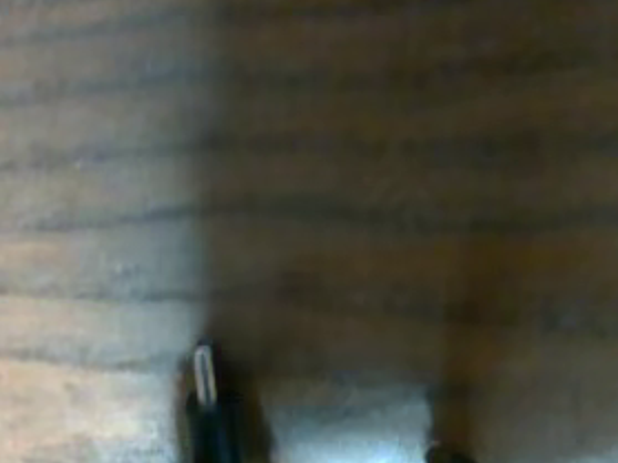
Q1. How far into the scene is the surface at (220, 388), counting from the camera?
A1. 9.4 cm

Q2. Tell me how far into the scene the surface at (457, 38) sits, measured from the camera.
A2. 7.6 cm

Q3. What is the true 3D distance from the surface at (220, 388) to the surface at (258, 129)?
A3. 3.5 cm

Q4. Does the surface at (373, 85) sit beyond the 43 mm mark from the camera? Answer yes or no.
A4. yes

